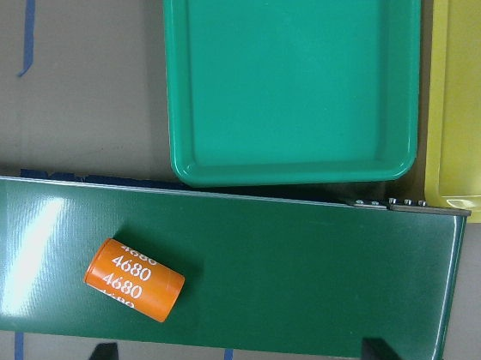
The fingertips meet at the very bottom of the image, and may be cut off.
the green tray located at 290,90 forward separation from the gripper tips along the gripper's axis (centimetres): 27.9
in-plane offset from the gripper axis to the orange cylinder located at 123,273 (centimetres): left: 8.9; down: 2.6
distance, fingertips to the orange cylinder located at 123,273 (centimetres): 22.0
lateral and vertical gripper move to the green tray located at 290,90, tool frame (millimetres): right: 74; up: 150
